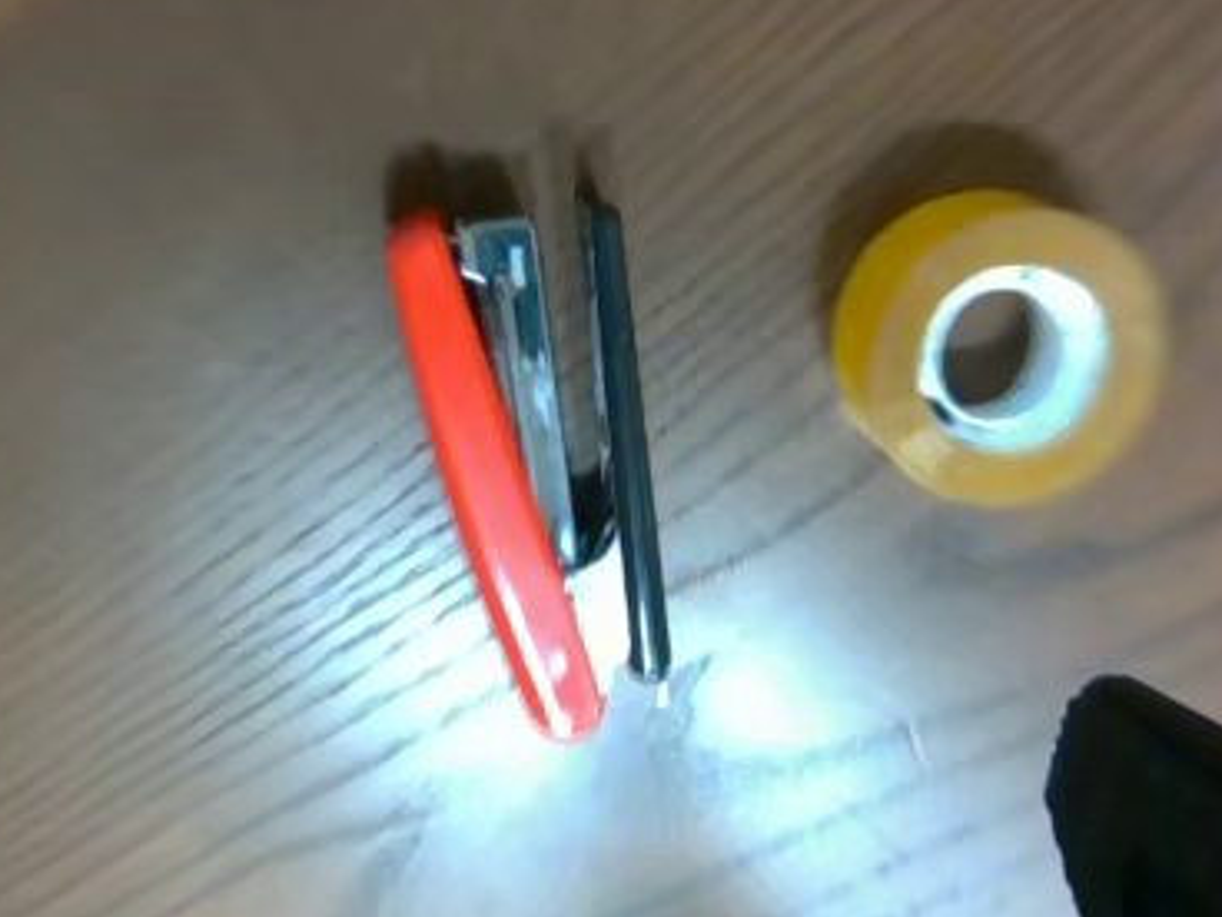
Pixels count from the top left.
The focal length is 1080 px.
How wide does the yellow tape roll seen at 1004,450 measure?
5.8 cm
